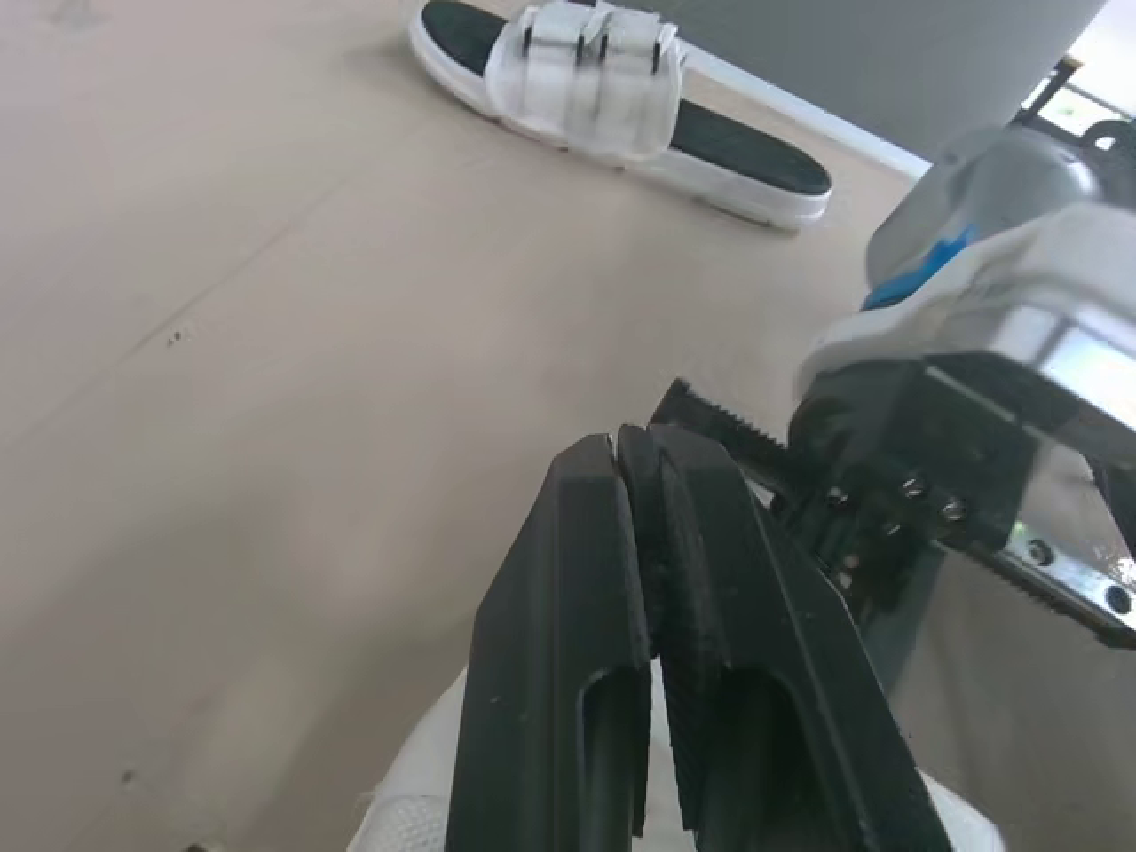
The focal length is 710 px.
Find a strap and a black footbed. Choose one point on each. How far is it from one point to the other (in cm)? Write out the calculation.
Strap: pixel (586, 78), depth ≈ 37.2 cm
Black footbed: pixel (467, 31), depth ≈ 38.1 cm
Offset across the image ≈ 7.2 cm
Depth offset = 38.1 - 37.2 = 0.9 cm
Straight-line distance = √(offset across the image² + depth offset²) = √(7.2² + 0.9²) = 7.3 cm
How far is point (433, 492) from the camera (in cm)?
20.2
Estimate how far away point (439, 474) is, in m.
0.207
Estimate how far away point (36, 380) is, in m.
0.182
